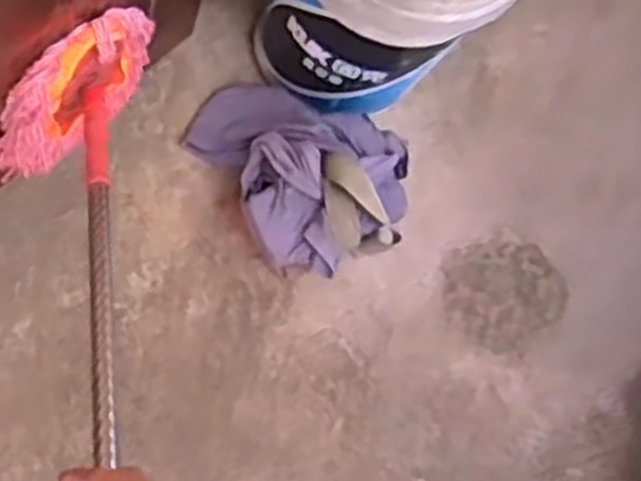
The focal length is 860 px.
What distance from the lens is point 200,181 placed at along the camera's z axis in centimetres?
131.8

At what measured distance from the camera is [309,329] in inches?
50.90

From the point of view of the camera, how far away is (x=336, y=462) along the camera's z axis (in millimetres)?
1218

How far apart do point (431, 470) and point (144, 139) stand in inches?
25.02

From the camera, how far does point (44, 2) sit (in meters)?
0.880

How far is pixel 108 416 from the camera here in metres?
0.667

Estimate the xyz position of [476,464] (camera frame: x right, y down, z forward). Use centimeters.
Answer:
(20.4, 31.5, 129.3)

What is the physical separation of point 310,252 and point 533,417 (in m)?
0.408

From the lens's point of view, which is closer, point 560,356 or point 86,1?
point 86,1

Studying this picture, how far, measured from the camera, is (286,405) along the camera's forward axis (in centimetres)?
125.0

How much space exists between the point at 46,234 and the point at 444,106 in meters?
0.665

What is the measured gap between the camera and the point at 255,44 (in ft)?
4.587

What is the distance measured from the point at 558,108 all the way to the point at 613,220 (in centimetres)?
19.4

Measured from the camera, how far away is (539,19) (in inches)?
59.04

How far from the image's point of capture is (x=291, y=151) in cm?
122.6

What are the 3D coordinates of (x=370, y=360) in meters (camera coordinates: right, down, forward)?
(0.063, 0.174, 1.301)

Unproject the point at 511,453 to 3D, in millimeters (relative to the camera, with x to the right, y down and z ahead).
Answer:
(252, 300, 1313)

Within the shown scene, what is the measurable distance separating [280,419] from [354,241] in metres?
0.270

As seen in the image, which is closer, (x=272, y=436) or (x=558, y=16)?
(x=272, y=436)

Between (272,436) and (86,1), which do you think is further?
(272,436)

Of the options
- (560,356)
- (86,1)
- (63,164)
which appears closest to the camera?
(86,1)

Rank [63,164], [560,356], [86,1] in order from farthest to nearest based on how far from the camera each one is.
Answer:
[560,356] > [63,164] > [86,1]

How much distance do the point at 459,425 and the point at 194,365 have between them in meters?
0.387
